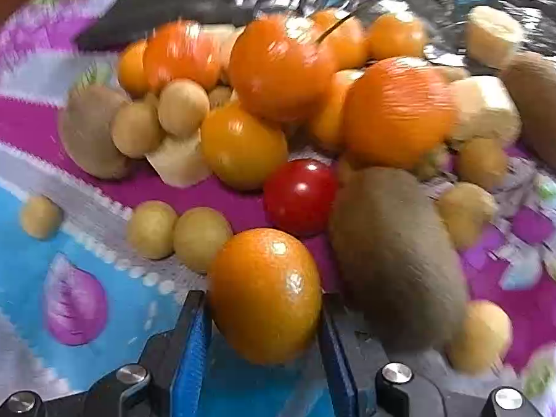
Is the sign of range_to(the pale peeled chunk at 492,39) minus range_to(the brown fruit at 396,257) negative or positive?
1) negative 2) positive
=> 2
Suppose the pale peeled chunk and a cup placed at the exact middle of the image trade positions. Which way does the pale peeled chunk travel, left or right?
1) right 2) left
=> 2
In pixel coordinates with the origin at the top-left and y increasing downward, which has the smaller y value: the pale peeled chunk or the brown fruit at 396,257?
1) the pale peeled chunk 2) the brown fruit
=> 1
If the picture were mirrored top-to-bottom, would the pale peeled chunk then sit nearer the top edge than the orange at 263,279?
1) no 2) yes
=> 1
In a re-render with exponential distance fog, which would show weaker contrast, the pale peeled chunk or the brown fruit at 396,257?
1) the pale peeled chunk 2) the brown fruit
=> 1
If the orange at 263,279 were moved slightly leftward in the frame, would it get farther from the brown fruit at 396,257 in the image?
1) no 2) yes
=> 2
